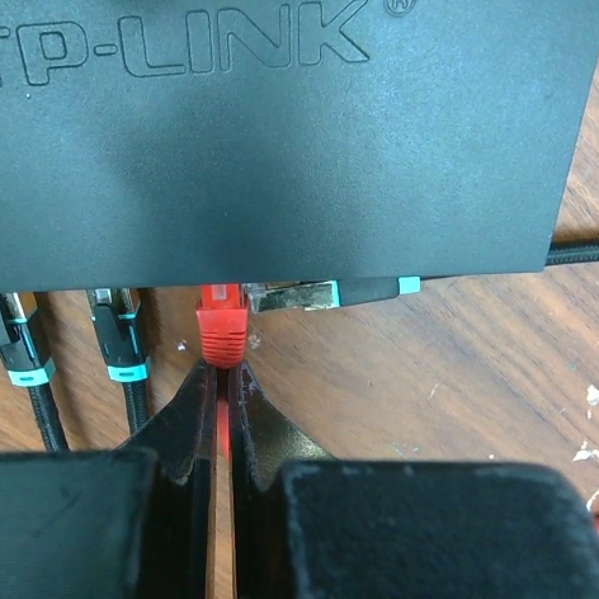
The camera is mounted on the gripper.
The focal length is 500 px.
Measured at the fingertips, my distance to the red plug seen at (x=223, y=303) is 33 millimetres.
